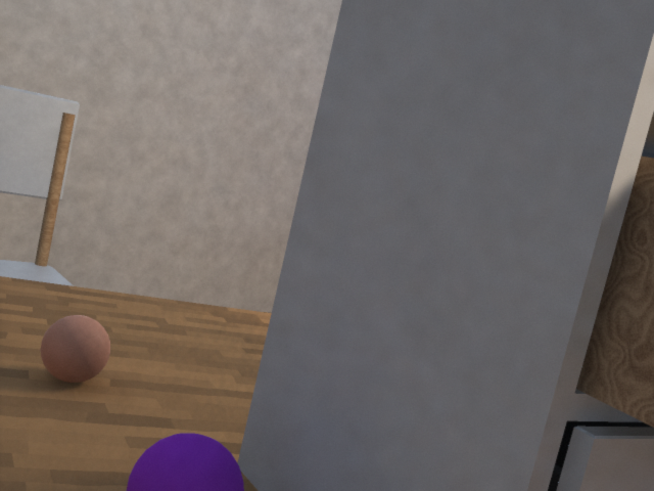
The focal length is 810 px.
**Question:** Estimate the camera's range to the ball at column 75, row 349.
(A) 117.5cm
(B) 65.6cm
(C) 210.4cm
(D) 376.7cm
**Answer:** (B)

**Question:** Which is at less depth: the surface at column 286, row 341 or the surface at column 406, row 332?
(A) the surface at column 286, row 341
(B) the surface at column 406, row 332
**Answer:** (B)

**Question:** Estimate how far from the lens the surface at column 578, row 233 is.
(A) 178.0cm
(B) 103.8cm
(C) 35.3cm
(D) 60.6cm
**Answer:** (C)

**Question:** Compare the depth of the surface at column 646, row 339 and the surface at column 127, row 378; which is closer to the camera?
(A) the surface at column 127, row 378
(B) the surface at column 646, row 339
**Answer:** (B)

